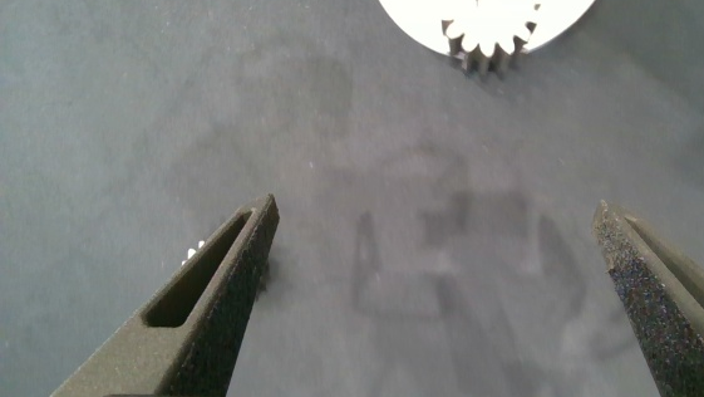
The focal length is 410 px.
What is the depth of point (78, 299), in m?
0.266
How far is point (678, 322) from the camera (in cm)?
8.4
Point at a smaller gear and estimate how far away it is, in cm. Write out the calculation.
Pixel: (490, 27)
Edges: (446, 35), (530, 35)
Apparent span = 530 - 446 = 84 px
Real span ≈ 4.6 cm
Depth = focal length · real span / apparent span = 410 · 4.6 / 84 = 22.5 cm
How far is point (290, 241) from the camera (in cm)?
24.9
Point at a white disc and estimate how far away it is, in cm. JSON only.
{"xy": [414, 20], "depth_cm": 22.9}
